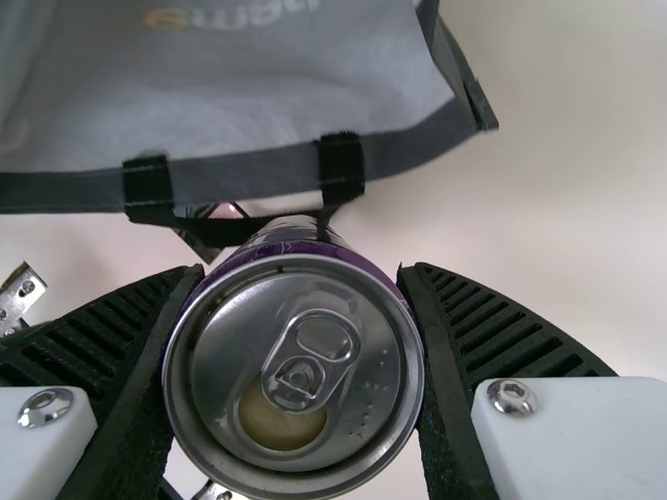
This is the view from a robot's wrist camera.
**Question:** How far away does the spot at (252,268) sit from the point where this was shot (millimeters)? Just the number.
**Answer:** 87

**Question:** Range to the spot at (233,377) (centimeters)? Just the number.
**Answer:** 8.7

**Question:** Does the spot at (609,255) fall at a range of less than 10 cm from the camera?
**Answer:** no

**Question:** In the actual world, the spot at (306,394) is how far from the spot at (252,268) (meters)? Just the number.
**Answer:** 0.029

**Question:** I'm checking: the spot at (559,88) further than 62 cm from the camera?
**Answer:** no

